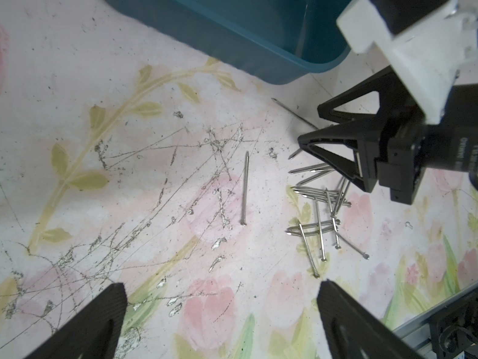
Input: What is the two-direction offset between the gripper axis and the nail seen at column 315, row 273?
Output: 116 mm to the right, 124 mm down
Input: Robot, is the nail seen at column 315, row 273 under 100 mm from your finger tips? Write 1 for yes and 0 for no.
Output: 0
